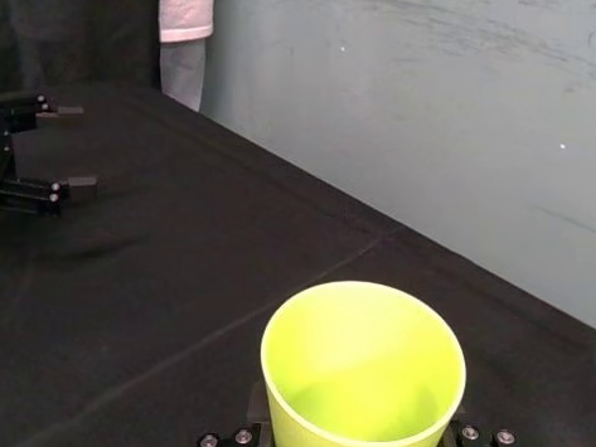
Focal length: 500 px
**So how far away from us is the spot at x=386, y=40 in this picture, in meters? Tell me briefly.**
From where the picture was taken, the spot at x=386, y=40 is about 0.771 meters away.

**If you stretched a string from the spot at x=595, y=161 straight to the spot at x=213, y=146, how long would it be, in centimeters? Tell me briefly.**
The spot at x=595, y=161 and the spot at x=213, y=146 are 46.9 centimeters apart.

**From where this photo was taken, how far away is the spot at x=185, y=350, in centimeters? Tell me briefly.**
In this image, the depth of the spot at x=185, y=350 is roughly 34.6 centimeters.

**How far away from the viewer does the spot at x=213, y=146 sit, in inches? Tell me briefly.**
Seen from the camera, the spot at x=213, y=146 lies at a depth of 25.0 inches.

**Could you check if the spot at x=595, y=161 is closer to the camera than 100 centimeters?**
Yep

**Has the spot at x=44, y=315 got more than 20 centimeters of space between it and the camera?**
Yep

